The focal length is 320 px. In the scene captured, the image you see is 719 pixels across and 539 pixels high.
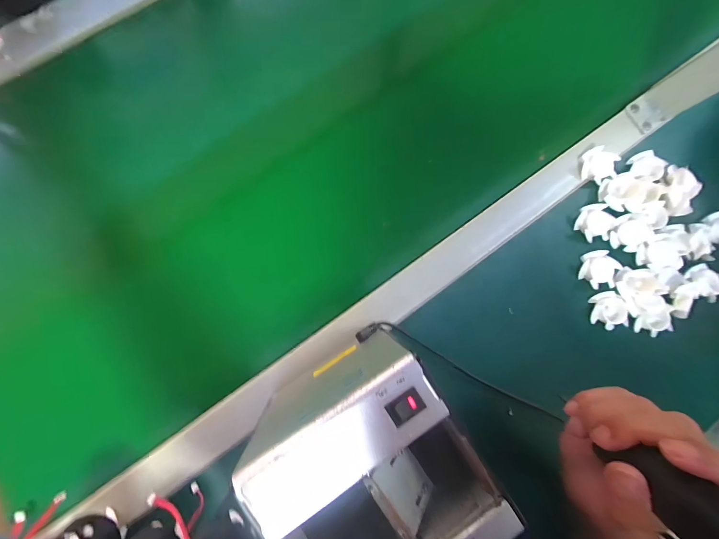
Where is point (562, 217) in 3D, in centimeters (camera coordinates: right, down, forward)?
(23.2, -6.0, 36.7)

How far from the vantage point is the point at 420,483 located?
213mm

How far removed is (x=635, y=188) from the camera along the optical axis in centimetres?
34.7

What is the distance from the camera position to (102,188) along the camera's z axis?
17.61 inches

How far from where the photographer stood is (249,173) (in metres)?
0.671

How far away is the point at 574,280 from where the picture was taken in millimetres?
358

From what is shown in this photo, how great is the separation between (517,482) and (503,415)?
0.067 m

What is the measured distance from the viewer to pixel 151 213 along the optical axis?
0.502 metres

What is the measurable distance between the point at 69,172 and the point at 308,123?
43.0 centimetres

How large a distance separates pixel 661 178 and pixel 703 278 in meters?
0.115

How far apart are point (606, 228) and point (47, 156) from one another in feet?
2.143

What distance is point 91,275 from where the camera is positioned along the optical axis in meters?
0.424

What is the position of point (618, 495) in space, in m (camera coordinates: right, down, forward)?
(0.151, 0.132, 0.187)

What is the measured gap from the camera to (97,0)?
34.3 centimetres

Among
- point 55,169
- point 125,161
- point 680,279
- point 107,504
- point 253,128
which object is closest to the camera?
point 107,504

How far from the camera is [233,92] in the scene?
0.613 meters

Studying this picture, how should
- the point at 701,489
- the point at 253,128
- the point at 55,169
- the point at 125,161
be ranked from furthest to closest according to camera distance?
the point at 253,128
the point at 125,161
the point at 55,169
the point at 701,489

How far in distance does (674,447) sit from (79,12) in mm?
620

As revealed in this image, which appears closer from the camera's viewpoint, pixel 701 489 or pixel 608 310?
pixel 701 489

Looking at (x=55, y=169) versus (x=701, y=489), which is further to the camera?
(x=55, y=169)

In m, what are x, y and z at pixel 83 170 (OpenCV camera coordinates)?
(-0.364, -0.130, 0.421)

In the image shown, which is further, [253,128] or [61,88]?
[253,128]

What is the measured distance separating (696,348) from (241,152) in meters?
0.760
